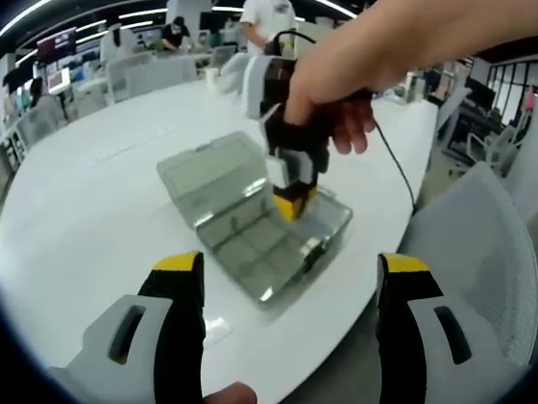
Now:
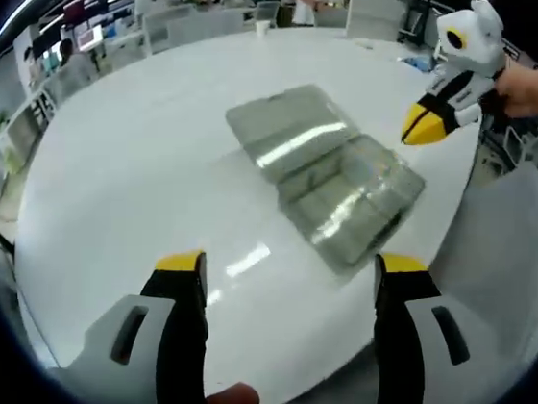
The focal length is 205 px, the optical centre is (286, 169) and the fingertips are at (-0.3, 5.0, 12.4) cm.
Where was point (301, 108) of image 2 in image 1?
[226, 155]
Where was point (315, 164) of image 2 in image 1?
[234, 208]
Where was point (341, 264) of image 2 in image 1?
[268, 301]
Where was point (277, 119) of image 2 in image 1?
[202, 168]
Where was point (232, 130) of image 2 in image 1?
[163, 181]
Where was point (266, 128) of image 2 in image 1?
[192, 177]
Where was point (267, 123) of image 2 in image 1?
[193, 173]
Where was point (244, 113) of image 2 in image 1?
[173, 165]
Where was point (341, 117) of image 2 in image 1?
[266, 159]
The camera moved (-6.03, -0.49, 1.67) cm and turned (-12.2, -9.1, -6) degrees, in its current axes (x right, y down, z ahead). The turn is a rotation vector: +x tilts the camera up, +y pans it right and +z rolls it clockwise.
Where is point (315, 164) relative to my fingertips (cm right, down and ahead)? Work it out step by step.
Match in image 1: (234, 208)
Lens distortion: small
With the camera's turn undone = (234, 208) rotated by (12.2, 9.1, 6) degrees = (267, 160)
Disparity in x = 267 - 315 = -48 px
Pixels from centre = 267 - 286 = -19 px
Depth = (focal length * move right - pixels from centre * move ahead) / disparity = (205 * (-6.03) - (-19) * 1.67) / (-48) = (-1236.15 - (-31.73)) / (-48) = -1204.42 / (-48) = 25.1 cm
Right of the camera = (x - centre x) * depth / focal length = (315 - 286) * 25.1 / 205 = 3.6 cm
Down from the camera = (y - centre y) * depth / focal length = (164 - 169) * 25.1 / 205 = -0.6 cm
From the fingertips = (right, down, depth) - fingertips = (3.6, -0.6, 25.1) - (-0.3, 5.0, 12.4) = (3.9, -5.6, 12.7) cm
Is that point where the fingertips would close? no
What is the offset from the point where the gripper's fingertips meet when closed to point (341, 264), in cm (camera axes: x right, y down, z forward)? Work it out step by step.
Match in image 1: (268, 301)
Lens distortion: too large to triangulate
Estimated depth ≈ 16.4 cm
Right of the camera ≈ 4.9 cm
Down from the camera ≈ 8.4 cm
From the fingertips = (right, down, depth) - fingertips = (4.9, 8.4, 16.4) - (-0.3, 5.0, 12.4) = (5.2, 3.4, 4.0) cm
Is that point where the fingertips would close? no
